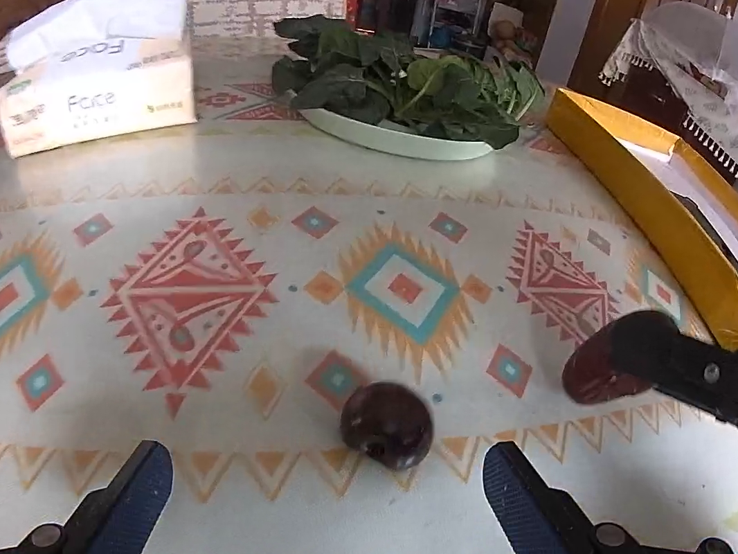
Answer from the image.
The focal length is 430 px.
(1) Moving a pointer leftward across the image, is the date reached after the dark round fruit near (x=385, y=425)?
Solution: No
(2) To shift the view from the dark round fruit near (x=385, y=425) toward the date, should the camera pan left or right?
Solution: Right
